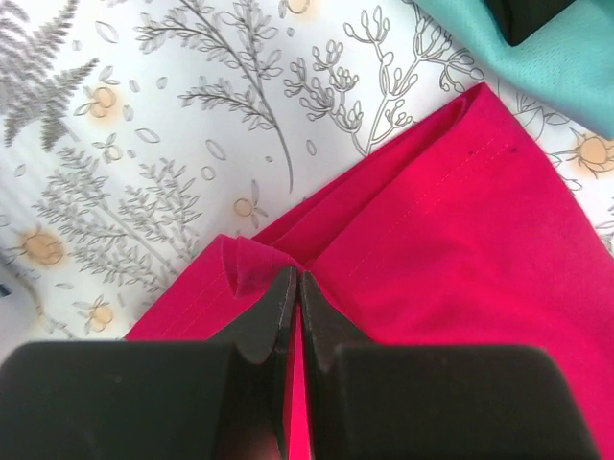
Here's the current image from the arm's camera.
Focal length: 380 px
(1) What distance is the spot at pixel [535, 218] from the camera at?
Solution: 16 cm
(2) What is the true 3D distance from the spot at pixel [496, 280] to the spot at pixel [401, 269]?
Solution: 4 cm
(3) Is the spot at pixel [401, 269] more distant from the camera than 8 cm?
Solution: yes
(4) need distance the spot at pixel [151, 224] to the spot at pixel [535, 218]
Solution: 18 cm
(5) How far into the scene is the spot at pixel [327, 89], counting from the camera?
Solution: 16 cm
